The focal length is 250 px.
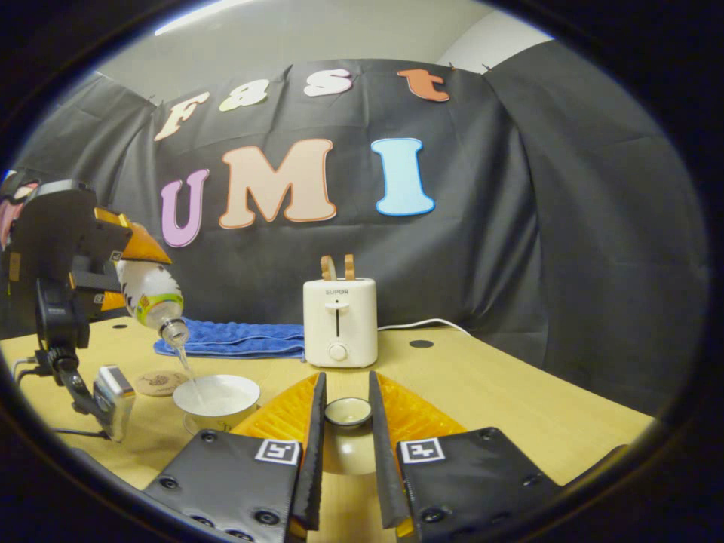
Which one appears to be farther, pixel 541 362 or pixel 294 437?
pixel 541 362

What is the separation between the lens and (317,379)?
5.23 inches

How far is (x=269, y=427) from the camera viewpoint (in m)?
0.075

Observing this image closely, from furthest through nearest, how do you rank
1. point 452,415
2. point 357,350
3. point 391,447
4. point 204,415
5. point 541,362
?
point 541,362 → point 357,350 → point 452,415 → point 204,415 → point 391,447

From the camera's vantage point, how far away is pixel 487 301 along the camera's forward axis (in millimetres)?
726

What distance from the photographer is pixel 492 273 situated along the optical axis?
714mm

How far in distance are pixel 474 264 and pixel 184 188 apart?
113.9 centimetres

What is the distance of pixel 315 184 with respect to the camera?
0.728 metres

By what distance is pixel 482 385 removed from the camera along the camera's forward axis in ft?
1.032

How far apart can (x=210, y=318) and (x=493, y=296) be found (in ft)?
3.296

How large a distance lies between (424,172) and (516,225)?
380mm

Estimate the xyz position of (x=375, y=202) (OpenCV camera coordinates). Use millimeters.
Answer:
(44, -249, 740)

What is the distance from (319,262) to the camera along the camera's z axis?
0.748m

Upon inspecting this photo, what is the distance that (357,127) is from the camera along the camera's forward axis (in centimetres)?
72.6

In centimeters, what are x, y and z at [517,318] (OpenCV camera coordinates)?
(55.5, 18.4, 71.6)

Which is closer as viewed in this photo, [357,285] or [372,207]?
[357,285]

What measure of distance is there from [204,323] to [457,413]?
2.015ft

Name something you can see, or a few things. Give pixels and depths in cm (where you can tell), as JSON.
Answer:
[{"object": "white toaster", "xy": [340, 320], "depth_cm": 41.6}, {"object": "bottle", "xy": [151, 298]}, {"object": "coaster", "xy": [157, 381], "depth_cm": 24.8}, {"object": "wooden table", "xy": [507, 407], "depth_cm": 23.1}, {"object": "folded blue towel", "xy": [232, 340], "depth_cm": 48.0}, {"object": "teacup lid", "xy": [348, 413], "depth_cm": 11.2}]
